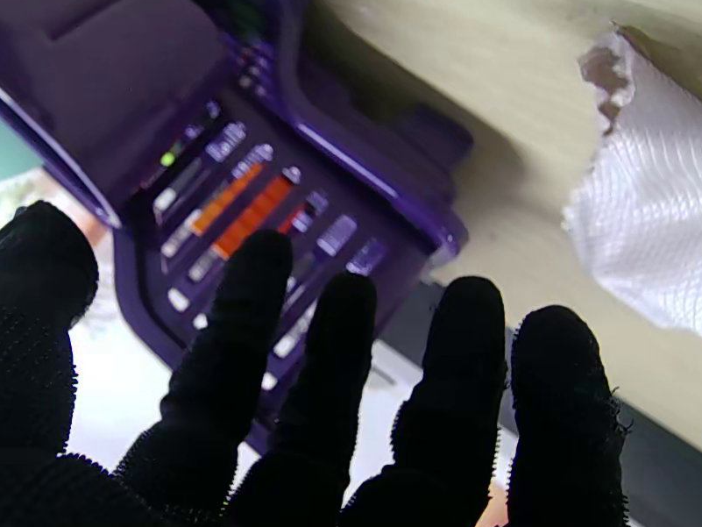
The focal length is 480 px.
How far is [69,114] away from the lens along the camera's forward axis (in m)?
0.184

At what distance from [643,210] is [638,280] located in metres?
0.037

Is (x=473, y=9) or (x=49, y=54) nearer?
(x=49, y=54)

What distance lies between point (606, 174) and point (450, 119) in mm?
93

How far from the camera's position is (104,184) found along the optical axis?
198 mm

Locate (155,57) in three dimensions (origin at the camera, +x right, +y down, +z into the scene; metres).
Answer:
(-0.090, -0.095, 0.209)

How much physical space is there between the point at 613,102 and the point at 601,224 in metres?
0.064

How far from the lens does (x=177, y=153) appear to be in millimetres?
254

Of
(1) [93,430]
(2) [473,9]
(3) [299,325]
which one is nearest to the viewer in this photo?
(2) [473,9]

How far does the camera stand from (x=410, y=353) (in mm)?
669

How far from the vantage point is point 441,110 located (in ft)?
0.945

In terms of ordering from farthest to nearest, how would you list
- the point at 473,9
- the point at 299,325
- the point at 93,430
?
the point at 93,430
the point at 299,325
the point at 473,9

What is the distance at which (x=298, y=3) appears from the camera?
0.849ft

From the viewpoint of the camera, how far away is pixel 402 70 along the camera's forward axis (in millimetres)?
277

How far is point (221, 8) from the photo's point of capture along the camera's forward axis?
0.918 ft

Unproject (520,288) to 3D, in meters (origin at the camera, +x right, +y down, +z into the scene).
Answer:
(0.143, 0.021, 0.450)

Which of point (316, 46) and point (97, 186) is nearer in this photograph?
point (97, 186)

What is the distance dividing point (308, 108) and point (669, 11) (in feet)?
0.486

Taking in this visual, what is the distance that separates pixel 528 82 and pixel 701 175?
74 mm

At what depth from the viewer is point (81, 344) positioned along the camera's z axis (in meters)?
0.731

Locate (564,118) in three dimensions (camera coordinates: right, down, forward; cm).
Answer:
(9.4, -6.5, 23.6)

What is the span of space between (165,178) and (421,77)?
0.151 meters

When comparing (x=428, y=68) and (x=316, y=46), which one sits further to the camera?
(x=316, y=46)
